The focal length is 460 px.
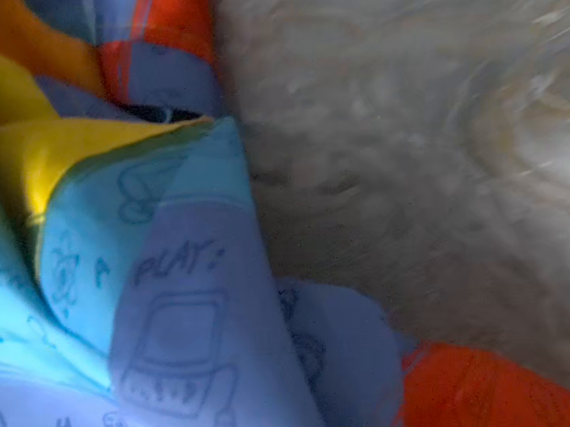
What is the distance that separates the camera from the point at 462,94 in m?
0.17

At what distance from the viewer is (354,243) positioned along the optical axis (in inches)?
8.27

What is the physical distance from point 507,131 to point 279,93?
0.11 metres

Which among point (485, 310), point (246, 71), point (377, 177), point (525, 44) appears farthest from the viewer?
point (246, 71)

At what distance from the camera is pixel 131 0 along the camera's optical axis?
0.22m

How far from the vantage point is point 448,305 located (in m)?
0.19

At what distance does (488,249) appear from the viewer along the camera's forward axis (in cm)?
17.5

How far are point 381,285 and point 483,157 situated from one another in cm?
7.1

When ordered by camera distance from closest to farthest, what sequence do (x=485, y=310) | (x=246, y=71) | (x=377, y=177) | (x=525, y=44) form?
(x=525, y=44) → (x=485, y=310) → (x=377, y=177) → (x=246, y=71)

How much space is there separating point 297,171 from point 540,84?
11.4 cm

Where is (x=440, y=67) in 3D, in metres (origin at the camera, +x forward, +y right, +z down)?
(0.177, 0.063, -0.056)

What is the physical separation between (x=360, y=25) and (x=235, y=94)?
0.242 feet

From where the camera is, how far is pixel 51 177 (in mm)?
122

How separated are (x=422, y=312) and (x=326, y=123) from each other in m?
0.09

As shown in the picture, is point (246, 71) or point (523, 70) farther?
point (246, 71)

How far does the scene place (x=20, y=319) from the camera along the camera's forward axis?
0.12m

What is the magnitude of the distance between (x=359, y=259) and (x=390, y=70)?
0.08m

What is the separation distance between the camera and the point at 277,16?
0.22m

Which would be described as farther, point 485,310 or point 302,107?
point 302,107

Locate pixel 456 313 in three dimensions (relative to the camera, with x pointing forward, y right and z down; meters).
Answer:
(0.186, 0.073, 0.040)

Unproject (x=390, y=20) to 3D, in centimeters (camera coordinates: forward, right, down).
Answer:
(18.7, 4.5, -7.7)

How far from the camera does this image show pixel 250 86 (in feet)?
0.76

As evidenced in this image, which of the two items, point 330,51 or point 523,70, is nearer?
point 523,70
